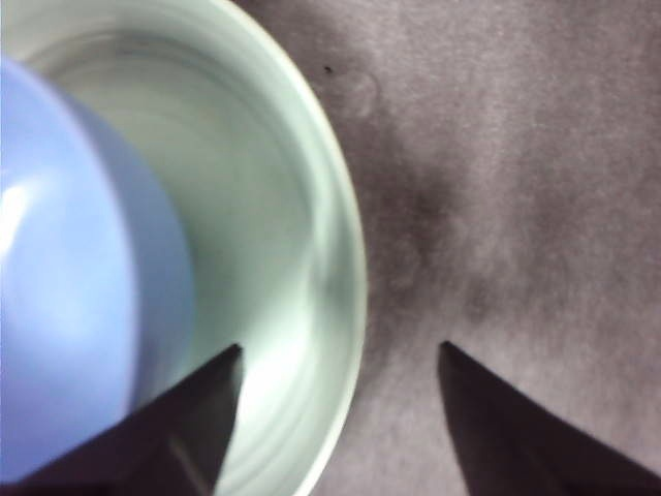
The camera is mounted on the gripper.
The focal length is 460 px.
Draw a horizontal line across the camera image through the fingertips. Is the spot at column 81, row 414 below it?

Yes.

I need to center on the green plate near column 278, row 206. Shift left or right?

Left.

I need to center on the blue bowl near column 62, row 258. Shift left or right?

Left.

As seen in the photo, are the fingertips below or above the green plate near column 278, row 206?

Below.

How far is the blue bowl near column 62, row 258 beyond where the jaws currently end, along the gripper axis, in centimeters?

5.3 centimeters.

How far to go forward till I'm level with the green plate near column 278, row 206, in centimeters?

4.2 centimeters.

